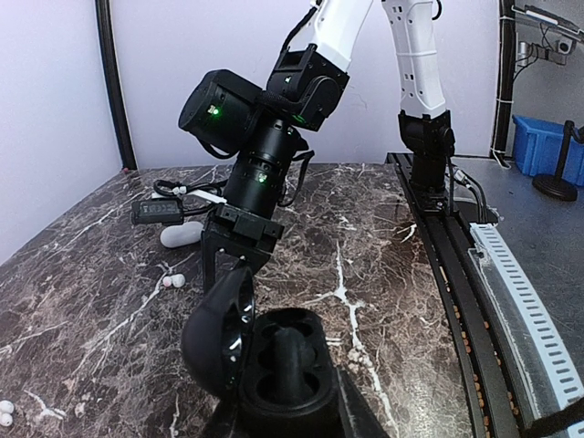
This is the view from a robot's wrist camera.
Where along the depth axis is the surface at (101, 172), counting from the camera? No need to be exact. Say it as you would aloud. Twenty-nine inches
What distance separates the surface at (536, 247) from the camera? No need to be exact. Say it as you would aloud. Fourteen inches
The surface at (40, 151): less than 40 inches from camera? Yes
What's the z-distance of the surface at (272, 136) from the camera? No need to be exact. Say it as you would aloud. Twelve inches
